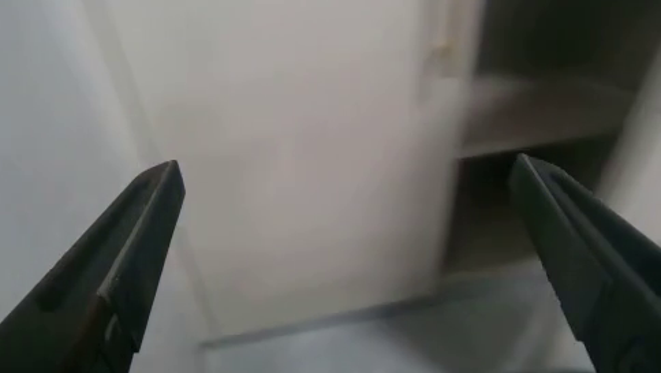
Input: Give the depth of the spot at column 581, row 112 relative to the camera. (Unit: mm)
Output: It's about 715 millimeters away.
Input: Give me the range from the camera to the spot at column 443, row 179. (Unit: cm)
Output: The camera is 64.7 centimeters from the spot at column 443, row 179.
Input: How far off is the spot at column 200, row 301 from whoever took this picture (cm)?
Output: Around 68.7 centimeters.
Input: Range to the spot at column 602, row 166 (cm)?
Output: Around 73.1 centimeters.
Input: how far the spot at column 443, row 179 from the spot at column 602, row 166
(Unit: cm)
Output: Roughly 29.4 centimeters in a straight line.
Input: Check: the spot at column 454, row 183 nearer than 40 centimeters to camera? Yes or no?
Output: no
